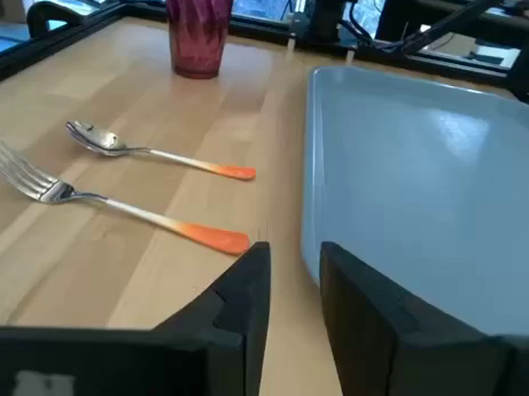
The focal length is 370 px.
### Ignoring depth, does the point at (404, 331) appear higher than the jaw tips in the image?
No.

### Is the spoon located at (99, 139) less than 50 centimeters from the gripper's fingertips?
Yes.

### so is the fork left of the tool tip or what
Yes.

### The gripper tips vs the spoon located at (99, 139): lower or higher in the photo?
In the photo, the gripper tips appear lower than the spoon located at (99, 139).

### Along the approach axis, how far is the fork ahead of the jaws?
About 16.5 centimeters along the axis.

